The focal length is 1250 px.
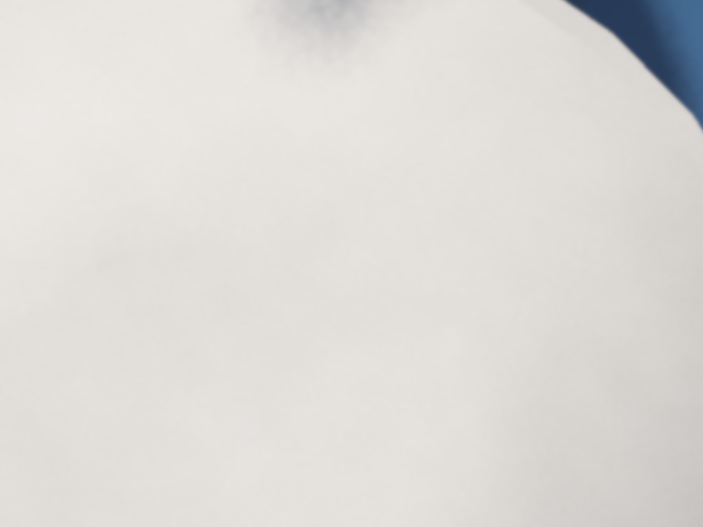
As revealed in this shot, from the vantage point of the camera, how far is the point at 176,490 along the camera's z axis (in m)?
0.212

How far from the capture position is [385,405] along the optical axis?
21.4 cm

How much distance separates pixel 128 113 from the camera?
0.192 meters

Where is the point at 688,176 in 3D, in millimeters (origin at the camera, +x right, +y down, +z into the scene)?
(45, -11, 179)

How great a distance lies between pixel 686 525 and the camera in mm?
203

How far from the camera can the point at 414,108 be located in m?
0.192

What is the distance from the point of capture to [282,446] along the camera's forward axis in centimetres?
21.3

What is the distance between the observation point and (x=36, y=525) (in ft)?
0.690

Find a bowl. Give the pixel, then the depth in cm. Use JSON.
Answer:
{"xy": [192, 405], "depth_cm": 21.0}

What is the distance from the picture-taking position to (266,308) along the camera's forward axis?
20.8cm
